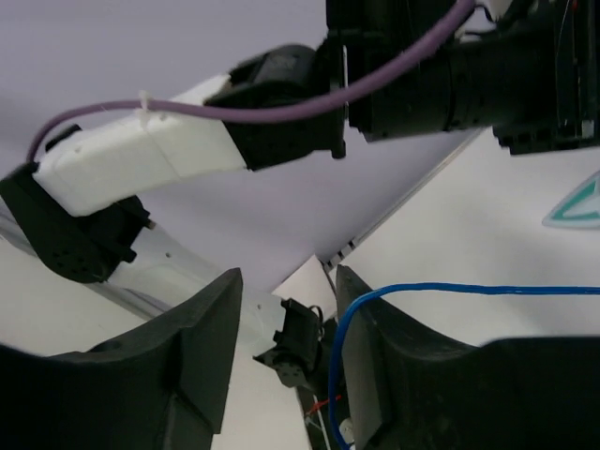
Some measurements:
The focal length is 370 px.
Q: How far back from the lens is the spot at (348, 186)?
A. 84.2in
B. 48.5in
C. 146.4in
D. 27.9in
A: D
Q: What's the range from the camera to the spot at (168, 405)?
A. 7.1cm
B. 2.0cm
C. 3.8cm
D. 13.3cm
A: A
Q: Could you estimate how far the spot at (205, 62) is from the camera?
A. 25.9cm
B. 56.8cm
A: B
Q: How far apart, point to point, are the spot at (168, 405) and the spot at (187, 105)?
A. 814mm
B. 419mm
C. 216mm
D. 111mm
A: C
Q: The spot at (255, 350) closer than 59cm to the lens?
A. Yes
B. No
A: A
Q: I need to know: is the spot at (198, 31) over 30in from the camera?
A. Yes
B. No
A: B
